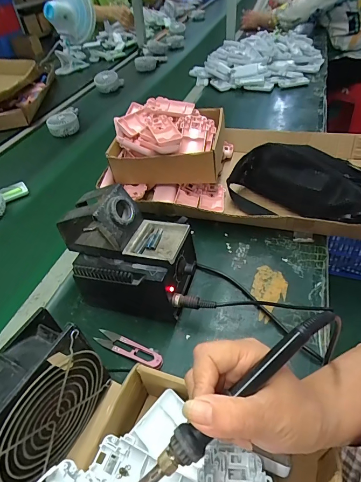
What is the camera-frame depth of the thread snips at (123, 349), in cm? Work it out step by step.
Edge pixels: (93, 337), (161, 367)
Actual size across the view ≈ 9.7 cm
Size in the image = sqrt((161 - 93)^2 + (367 - 337)^2) = 74 px
Focal length ≈ 320 px
Distance from the camera = focal length * actual size / size in the image = 320 * 9.7 / 74 = 41.9 cm
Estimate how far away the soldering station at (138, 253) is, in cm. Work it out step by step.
Edge pixels: (121, 185), (121, 312)
Actual size across the view ≈ 17.3 cm
Size in the image = 312 - 185 = 127 px
Distance from the camera = focal length * actual size / size in the image = 320 * 17.3 / 127 = 43.6 cm
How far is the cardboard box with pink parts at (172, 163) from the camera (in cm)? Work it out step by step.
Edge pixels: (105, 153), (223, 146)
Actual size across the view ≈ 24.0 cm
Size in the image = sqrt((223 - 105)^2 + (153 - 146)^2) = 118 px
Distance from the camera = focal length * actual size / size in the image = 320 * 24.0 / 118 = 65.1 cm
